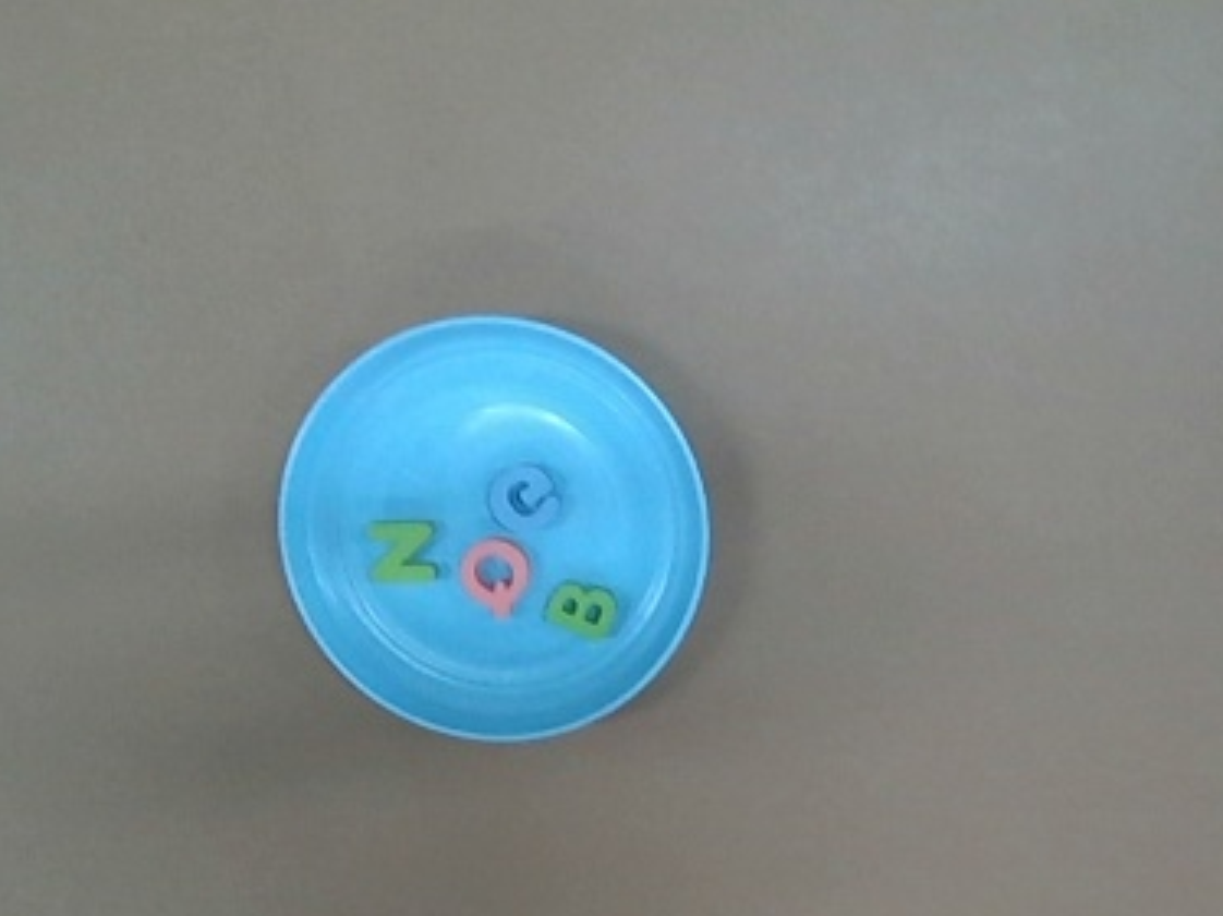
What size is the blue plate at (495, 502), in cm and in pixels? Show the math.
Physical size ≈ 19.6 cm
Edges: (282, 529), (707, 529)
Apparent size = 707 - 282 = 425 px
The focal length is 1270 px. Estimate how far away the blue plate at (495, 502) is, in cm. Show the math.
Distance = focal length · physical size / apparent size = 1270 · 19.6 / 425 = 58.6 cm
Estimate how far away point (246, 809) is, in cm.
64.5
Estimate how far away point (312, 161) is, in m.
0.567
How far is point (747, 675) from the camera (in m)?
0.627
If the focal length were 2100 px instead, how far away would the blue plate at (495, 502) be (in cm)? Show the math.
Distance = focal length · physical size / apparent size = 2100 · 19.6 / 425 = 96.8 cm
